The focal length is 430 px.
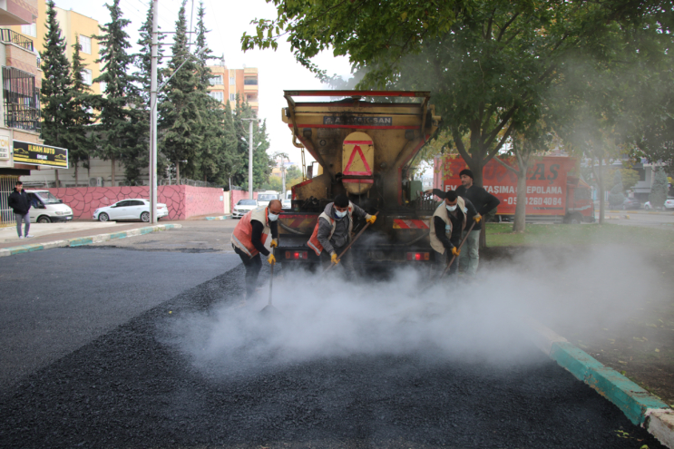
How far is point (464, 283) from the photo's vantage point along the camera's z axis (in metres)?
5.96

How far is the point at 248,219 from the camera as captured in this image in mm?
5250

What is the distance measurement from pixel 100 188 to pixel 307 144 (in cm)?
2490

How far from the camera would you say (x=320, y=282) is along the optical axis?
214 inches

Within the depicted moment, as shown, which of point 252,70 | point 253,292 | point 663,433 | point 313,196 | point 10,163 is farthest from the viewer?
point 252,70

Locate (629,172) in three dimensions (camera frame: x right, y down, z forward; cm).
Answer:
(2880, -510, 4216)

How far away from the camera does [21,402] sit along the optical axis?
111 inches

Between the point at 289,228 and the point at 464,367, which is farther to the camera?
the point at 289,228

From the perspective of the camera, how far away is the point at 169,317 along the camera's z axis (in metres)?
4.81

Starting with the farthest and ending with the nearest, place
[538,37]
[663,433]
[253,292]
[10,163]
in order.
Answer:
[10,163] > [538,37] > [253,292] > [663,433]

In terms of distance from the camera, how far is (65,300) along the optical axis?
5.57 metres

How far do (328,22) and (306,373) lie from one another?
4.73m

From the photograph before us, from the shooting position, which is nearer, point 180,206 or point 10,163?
point 10,163

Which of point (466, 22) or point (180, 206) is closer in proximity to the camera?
point (466, 22)

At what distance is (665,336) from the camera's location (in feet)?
13.3

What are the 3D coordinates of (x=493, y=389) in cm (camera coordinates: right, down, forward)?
(111, 117, 303)

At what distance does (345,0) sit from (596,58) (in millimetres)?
4919

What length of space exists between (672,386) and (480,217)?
309cm

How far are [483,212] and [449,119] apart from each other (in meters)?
2.28

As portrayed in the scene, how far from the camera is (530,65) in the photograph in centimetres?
768

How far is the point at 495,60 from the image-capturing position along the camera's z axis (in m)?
7.39

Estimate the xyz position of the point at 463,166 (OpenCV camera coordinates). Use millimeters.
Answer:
(5624, -2571, 18938)

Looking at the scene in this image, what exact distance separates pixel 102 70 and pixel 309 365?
2810cm
